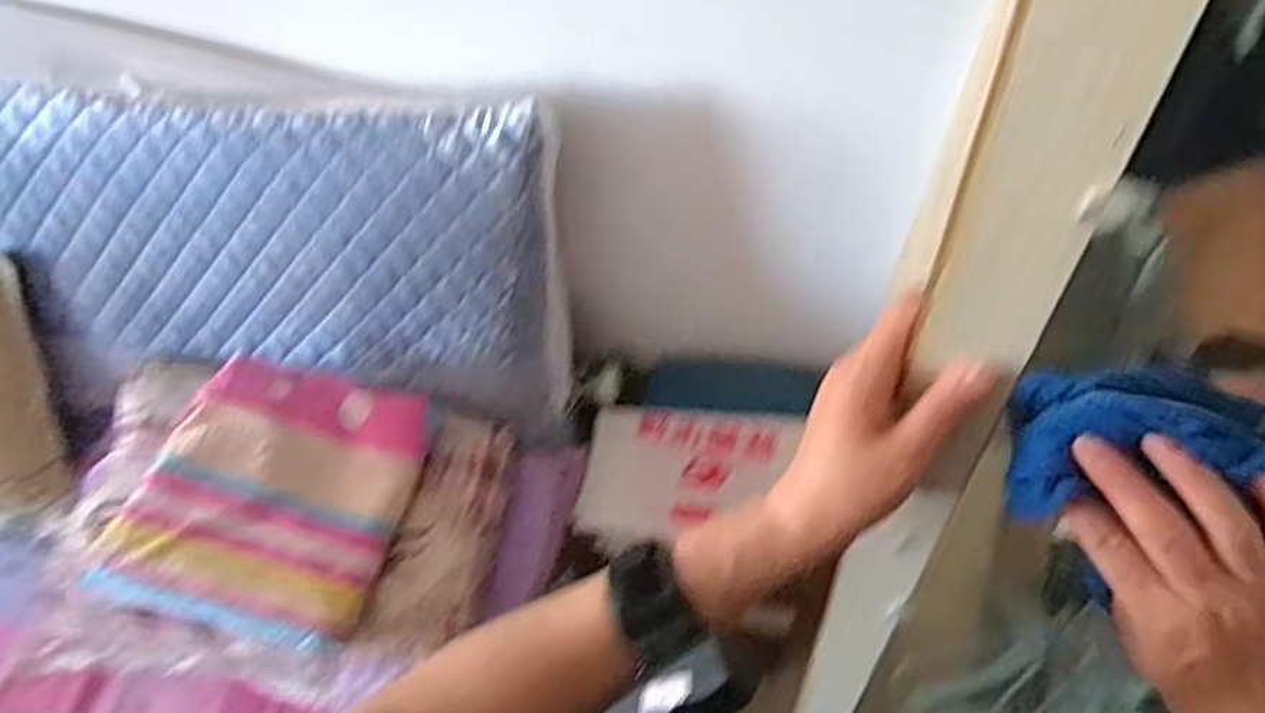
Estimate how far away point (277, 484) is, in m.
0.927
